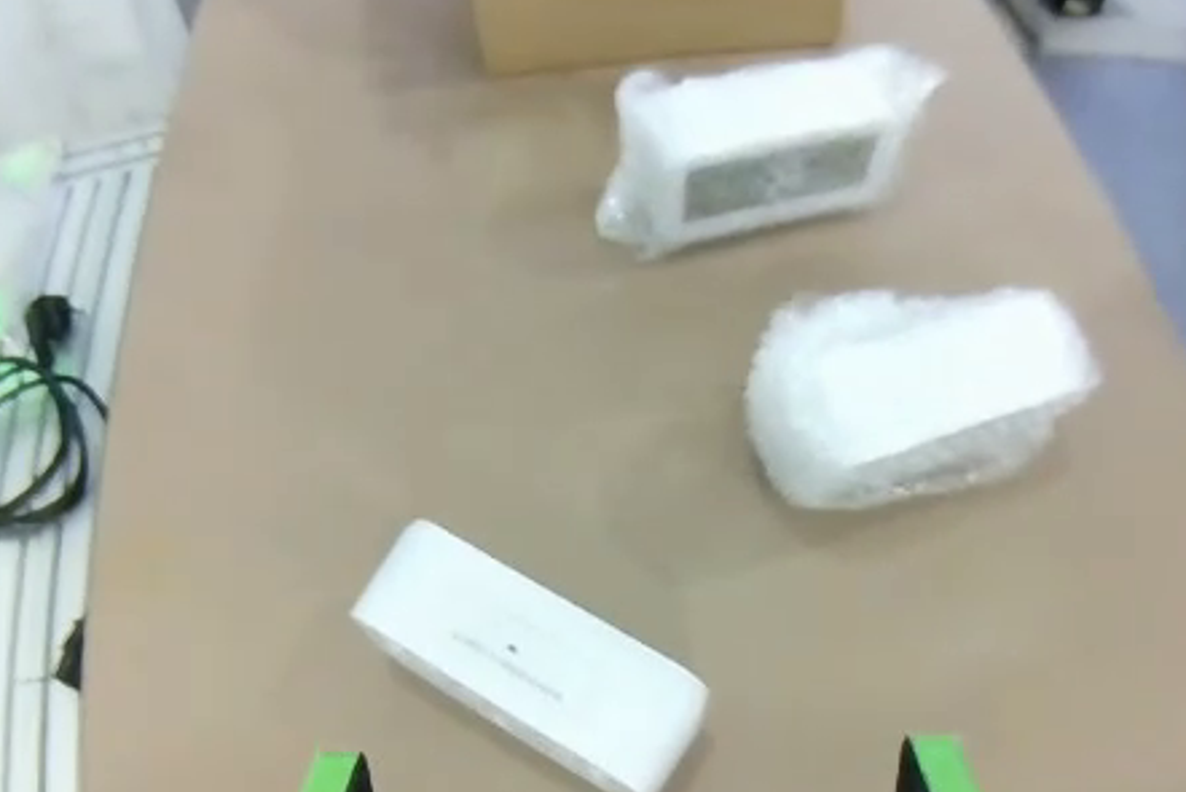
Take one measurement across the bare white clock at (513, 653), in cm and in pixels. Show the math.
Actual size ≈ 13.6 cm
Endpoints: (373, 571), (684, 753)
Size in pixels = √((684 − 373)² + (753 − 571)²) = 360 px
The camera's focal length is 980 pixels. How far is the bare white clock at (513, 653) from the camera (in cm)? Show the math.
Depth = focal length × actual size ÷ size in pixels = 980 × 13.6 ÷ 360 = 37.0 cm
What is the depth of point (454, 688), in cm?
36.0
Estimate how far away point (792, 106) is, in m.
0.470
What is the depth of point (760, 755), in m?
0.400
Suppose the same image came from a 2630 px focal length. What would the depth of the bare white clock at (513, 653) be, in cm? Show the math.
Depth = focal length × actual size ÷ size in pixels = 2630 × 13.6 ÷ 360 = 99.4 cm
